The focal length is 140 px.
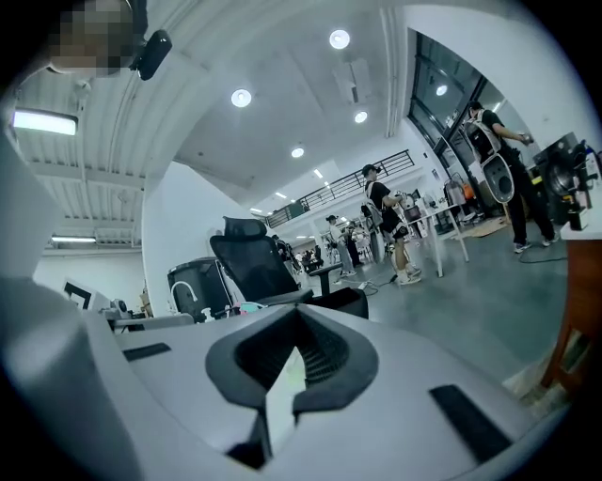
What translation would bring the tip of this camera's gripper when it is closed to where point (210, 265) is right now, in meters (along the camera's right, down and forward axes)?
(-0.955, 0.252, 1.261)

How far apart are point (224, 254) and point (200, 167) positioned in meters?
6.361

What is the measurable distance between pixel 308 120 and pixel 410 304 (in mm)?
5744

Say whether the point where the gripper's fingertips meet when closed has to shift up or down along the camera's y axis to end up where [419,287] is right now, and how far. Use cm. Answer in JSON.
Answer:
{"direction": "down", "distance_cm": 51.5}

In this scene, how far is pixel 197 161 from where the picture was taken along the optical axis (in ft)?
14.801

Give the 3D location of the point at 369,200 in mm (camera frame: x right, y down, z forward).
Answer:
(854, -451, 1619)

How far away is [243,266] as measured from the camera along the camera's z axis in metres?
0.738

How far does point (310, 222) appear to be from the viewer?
19.083 feet

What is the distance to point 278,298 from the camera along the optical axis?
41.4 centimetres

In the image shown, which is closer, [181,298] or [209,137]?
[181,298]

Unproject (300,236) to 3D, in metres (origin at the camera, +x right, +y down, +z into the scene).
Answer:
(0.033, -0.037, 6.066)

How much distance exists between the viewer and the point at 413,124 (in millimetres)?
3176

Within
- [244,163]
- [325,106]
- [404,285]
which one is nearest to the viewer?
[404,285]

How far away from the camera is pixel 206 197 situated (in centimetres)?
294.9

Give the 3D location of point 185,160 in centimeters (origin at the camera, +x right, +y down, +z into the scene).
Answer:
(-444.4, -300.9, 425.6)

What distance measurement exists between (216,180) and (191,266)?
19.595 feet

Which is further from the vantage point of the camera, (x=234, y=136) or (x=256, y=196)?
(x=256, y=196)

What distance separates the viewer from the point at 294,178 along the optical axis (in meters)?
6.623

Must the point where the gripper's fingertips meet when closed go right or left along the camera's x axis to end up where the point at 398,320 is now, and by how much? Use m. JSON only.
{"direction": "right", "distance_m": 0.833}

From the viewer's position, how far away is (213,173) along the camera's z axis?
17.726 feet

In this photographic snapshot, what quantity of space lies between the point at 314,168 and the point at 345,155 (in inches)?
59.28

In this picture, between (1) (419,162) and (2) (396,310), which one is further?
(1) (419,162)

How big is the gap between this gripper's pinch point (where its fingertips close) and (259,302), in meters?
0.361

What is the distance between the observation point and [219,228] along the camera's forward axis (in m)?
2.977

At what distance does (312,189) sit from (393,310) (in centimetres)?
591.8

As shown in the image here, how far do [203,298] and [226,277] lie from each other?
1.225 feet

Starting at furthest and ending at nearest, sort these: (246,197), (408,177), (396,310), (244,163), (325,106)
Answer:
(246,197)
(244,163)
(408,177)
(325,106)
(396,310)
